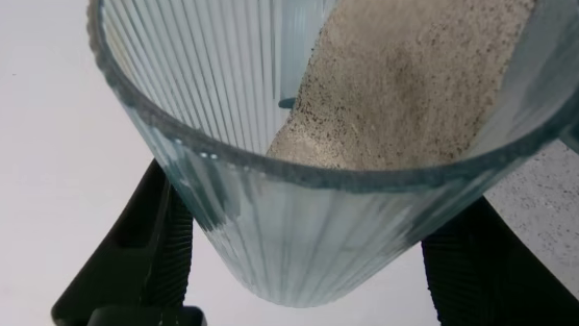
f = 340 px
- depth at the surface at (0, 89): 0.32 m.
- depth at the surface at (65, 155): 0.37 m.
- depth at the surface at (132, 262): 0.07 m.
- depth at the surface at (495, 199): 0.36 m.
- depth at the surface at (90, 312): 0.06 m.
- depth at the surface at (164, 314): 0.06 m.
